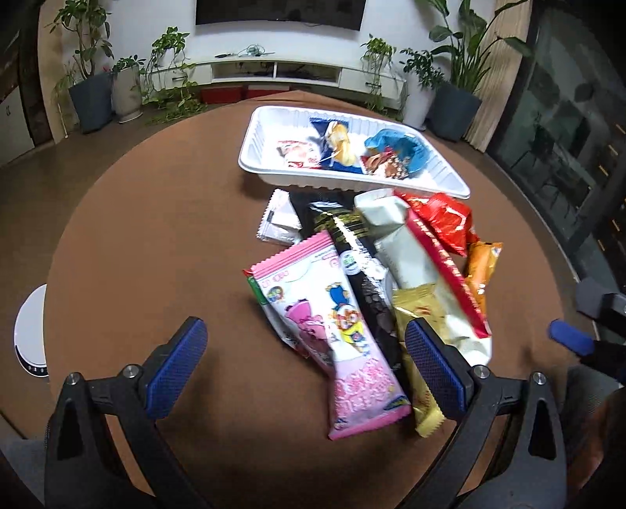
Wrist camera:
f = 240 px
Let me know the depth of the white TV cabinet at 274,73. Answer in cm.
143.9 cm
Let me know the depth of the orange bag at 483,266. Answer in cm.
20.4 cm
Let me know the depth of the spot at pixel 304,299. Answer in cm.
14.9 cm
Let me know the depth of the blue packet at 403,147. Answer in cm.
31.0 cm
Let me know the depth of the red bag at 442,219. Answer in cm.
18.4 cm
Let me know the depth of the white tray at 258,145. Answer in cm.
28.2 cm
